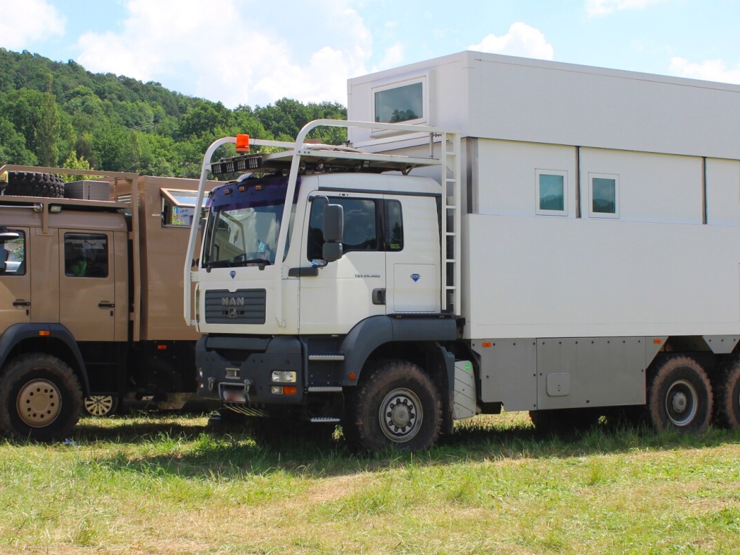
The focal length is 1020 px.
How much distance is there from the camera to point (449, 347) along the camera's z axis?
11.2 m

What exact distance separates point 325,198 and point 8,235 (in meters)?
4.50

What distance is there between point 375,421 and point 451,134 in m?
3.35

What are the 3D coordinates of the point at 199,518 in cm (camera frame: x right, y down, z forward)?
(-132, 186, 781)

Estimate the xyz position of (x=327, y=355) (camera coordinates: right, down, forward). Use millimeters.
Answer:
(-426, 785, 10213)

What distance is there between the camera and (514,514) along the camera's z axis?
796 cm

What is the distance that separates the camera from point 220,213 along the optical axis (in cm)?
1105

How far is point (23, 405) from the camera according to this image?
12.1 m

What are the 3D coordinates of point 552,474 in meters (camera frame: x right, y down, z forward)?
(1.73, 1.87, 9.67)

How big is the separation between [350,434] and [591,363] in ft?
10.6

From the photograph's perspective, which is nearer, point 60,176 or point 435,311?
point 435,311

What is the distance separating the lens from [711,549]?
6.82 metres

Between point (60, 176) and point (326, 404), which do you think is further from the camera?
point (60, 176)

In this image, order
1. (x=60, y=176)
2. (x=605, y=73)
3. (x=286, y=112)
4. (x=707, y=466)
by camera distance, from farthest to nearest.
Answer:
(x=286, y=112), (x=60, y=176), (x=605, y=73), (x=707, y=466)

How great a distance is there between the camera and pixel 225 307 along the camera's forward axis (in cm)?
1070

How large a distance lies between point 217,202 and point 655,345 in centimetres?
556

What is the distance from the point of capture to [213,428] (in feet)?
42.4

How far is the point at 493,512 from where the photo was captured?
807 cm

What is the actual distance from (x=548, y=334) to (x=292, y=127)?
44.3 metres

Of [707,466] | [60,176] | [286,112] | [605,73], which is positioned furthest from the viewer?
[286,112]

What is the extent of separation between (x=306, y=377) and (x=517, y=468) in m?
2.24

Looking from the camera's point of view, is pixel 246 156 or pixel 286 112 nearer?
pixel 246 156

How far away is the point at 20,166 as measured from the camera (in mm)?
12448
